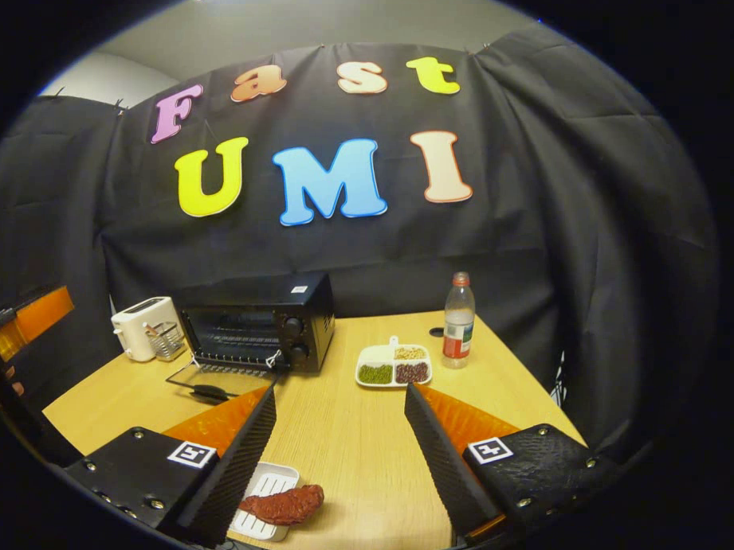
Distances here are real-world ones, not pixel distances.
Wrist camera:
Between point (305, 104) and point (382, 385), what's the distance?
0.968 m.
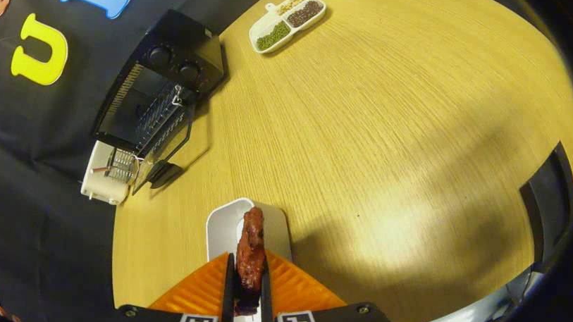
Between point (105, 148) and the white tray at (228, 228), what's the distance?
0.656 m.
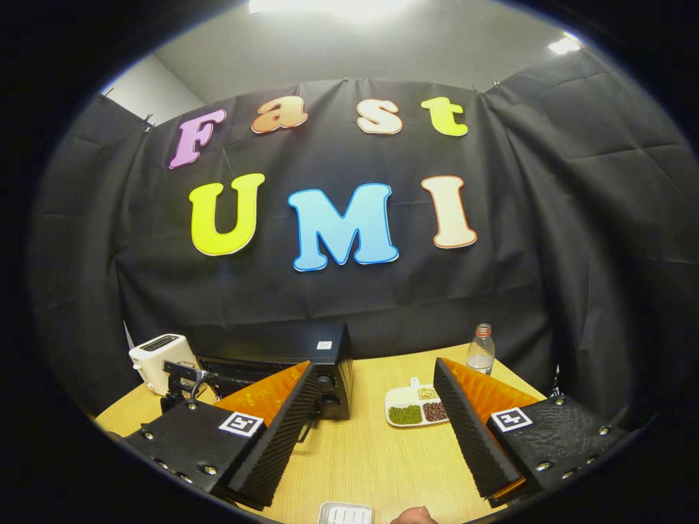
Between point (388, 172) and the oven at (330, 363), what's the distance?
0.667 m.
